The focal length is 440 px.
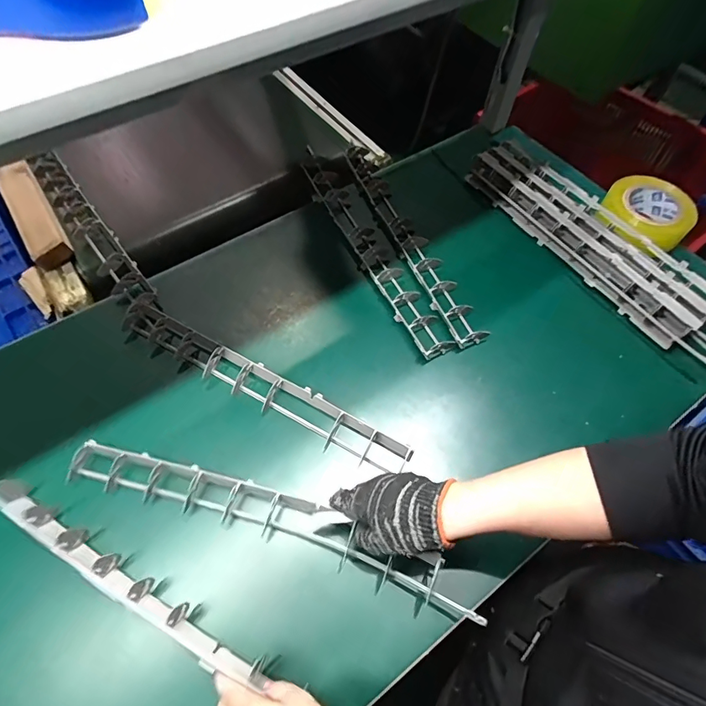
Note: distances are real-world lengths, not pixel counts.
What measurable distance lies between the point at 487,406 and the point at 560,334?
0.538 ft

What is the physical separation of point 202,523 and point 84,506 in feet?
0.431

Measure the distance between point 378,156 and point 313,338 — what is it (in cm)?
39.9

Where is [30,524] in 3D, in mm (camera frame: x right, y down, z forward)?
(-334, 178, 453)

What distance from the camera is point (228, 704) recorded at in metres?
0.368

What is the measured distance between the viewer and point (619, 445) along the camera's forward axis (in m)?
0.365

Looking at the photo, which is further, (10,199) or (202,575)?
(10,199)

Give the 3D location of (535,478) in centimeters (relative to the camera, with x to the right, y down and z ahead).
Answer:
(16.3, 11.2, 39.0)

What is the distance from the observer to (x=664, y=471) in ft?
1.107

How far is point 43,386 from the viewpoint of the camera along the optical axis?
0.668m

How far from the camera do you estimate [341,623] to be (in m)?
0.460

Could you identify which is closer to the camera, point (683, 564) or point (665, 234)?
point (683, 564)

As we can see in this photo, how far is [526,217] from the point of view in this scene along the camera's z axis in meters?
0.702

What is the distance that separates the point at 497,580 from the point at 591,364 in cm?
31.4

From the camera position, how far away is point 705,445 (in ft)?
1.035

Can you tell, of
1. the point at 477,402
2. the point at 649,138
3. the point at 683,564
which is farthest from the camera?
the point at 649,138

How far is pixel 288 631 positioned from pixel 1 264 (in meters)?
0.742

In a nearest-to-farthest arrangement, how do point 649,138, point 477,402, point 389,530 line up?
point 389,530 → point 477,402 → point 649,138

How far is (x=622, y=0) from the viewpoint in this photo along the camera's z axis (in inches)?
25.77

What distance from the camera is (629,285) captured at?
2.023 ft

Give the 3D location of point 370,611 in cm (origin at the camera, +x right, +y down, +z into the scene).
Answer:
(1.9, 27.6, 46.6)

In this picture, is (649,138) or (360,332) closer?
(360,332)

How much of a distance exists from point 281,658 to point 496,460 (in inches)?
12.62
